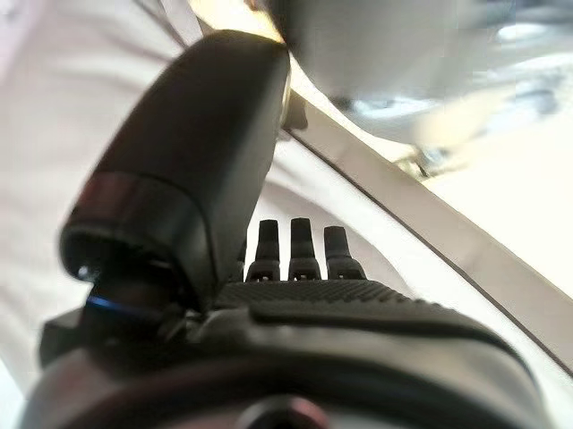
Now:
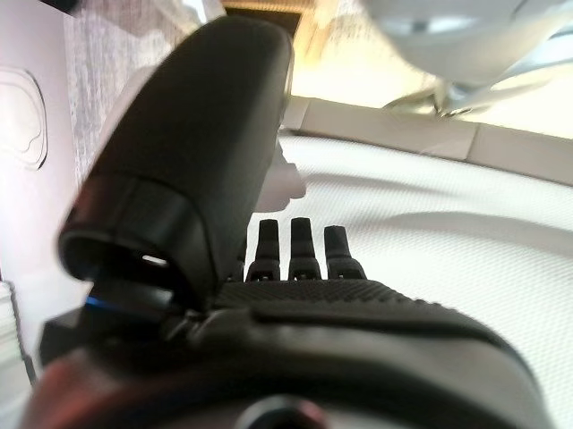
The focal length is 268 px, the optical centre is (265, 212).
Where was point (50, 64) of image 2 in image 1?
out of view
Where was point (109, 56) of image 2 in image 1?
out of view
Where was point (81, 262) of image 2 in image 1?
on the gripper
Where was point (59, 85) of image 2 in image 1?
out of view
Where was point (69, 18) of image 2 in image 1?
out of view
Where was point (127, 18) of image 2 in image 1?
out of view
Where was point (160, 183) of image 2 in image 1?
on the gripper
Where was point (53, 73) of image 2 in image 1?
out of view
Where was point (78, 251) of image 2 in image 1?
on the gripper
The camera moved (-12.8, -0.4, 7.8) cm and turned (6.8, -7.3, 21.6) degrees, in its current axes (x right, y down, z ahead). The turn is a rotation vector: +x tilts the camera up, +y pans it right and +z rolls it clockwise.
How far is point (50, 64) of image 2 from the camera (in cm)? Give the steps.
Match in image 1: out of view, so can't triangulate
Depth by eye ≈ 127.9 cm
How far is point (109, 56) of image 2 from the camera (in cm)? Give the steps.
Match in image 1: out of view, so can't triangulate
Depth by eye ≈ 108.7 cm
